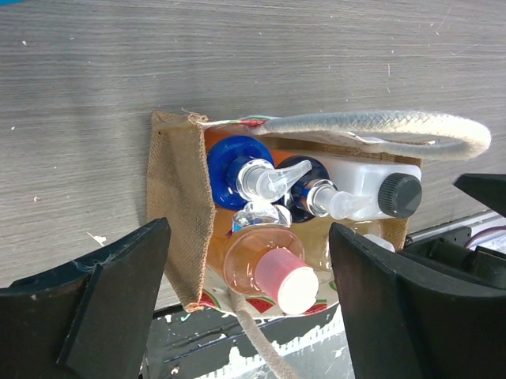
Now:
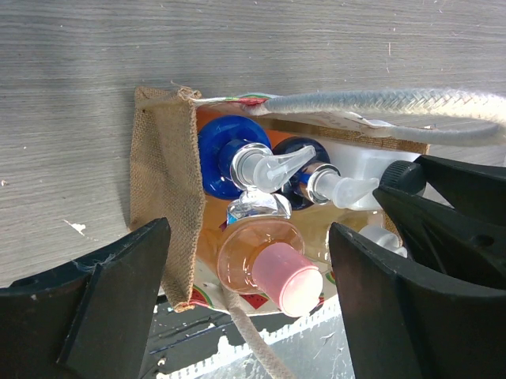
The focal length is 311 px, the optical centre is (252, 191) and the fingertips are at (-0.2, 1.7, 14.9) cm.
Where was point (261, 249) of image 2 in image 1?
[262, 253]
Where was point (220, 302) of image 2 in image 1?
[228, 305]
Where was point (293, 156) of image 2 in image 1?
[291, 170]
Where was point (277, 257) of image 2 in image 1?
[276, 260]
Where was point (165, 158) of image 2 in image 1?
[179, 174]
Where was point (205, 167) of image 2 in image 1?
[214, 181]
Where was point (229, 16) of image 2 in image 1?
[236, 47]
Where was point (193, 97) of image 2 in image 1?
[201, 121]
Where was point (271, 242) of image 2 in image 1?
[272, 247]
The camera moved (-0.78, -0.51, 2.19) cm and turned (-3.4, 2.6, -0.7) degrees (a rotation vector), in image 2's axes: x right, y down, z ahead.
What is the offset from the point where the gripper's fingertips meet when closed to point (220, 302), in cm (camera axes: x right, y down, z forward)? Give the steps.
Match in image 1: (228, 305)
Lens distortion: small
Without the rotation = (228, 305) rotated by (3.4, -2.6, 0.7) degrees = (213, 285)
Disparity in y = 285 - 302 = -17 px
Pixels from centre = 285 - 191 = 94 px
Depth = (focal length * move down - pixels from centre * move ahead) / disparity = (311 * (-0.51) - 94 * 2.19) / (-17) = (-158.61 - 205.86) / (-17) = -364.47 / (-17) = 21.4 cm
Right of the camera = (x - centre x) * depth / focal length = (220 - 252) * 21.4 / 311 = -2.2 cm
Down from the camera = (y - centre y) * depth / focal length = (302 - 191) * 21.4 / 311 = 7.6 cm
From the fingertips = (right, down, depth) - fingertips = (-2.2, 7.6, 21.4) - (-0.2, 1.7, 14.9) = (-2.0, 5.9, 6.5) cm
If I closed now, would that point be between the fingertips? no
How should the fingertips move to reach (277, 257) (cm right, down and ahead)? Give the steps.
Match in image 1: (276, 260)
Lens distortion: small
Without the rotation = (276, 260) rotated by (3.4, -2.6, 0.7) degrees = (261, 241)
Disparity in x = 261 - 277 = -16 px
Pixels from centre = 261 - 252 = 9 px
Depth = (focal length * move right - pixels from centre * move ahead) / disparity = (311 * (-0.78) - 9 * 2.19) / (-16) = (-242.58 - 19.71) / (-16) = -262.29 / (-16) = 16.4 cm
Right of the camera = (x - centre x) * depth / focal length = (277 - 252) * 16.4 / 311 = 1.3 cm
Down from the camera = (y - centre y) * depth / focal length = (257 - 191) * 16.4 / 311 = 3.5 cm
From the fingertips = (right, down, depth) - fingertips = (1.3, 3.5, 16.4) - (-0.2, 1.7, 14.9) = (1.5, 1.8, 1.5) cm
If I closed now, would that point be between the fingertips? no
